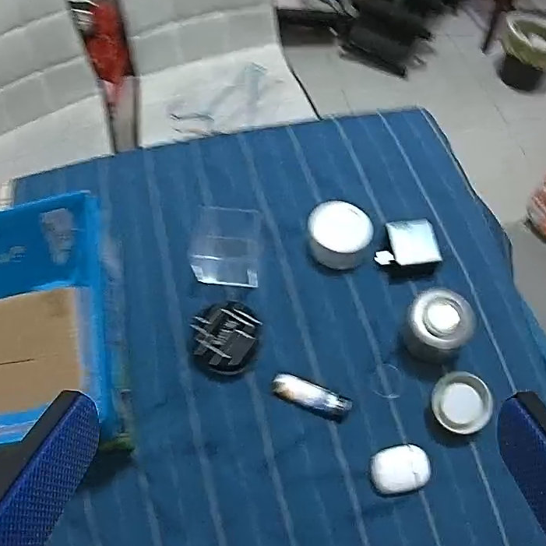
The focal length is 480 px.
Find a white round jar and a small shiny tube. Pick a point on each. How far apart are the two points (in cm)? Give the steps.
White round jar: pixel (339, 233), depth: about 53.4 cm
Small shiny tube: pixel (314, 395), depth: about 47.0 cm
Difference across the image: about 16.9 cm
Depth difference = 53.4 - 47.0 = 6.4 cm
Straight-line distance = sqrt(difference across the image^2 + depth difference^2) = sqrt(16.9^2 + 6.4^2) = 18.1 cm
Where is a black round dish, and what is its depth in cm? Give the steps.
Pixel: (227, 340)
Edge pixels: (224, 375), (227, 303)
Size in pixels = sqrt((227 - 224)^2 + (375 - 303)^2) = 72 px
Physical size: about 7.6 cm
Distance = focal length * physical size / size in pixels = 480 * 7.6 / 72 = 50.7 cm
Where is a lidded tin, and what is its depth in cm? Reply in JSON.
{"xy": [462, 403], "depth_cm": 45.2}
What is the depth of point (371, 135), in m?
0.651
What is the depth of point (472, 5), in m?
2.134
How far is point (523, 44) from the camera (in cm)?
156.4
